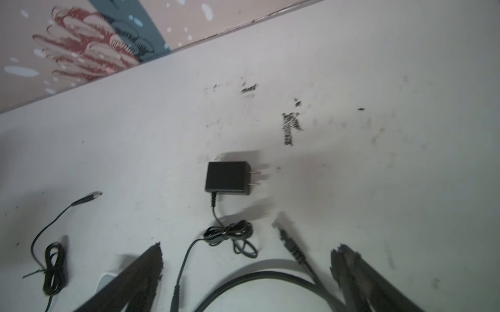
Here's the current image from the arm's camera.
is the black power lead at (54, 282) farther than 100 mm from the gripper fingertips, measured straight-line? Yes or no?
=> Yes
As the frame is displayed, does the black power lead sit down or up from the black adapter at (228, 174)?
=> Down
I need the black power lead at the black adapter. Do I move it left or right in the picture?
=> Right
